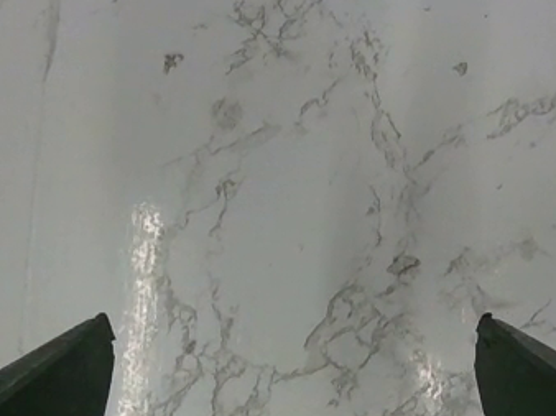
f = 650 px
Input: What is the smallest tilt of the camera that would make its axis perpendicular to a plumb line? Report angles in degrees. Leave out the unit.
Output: 83
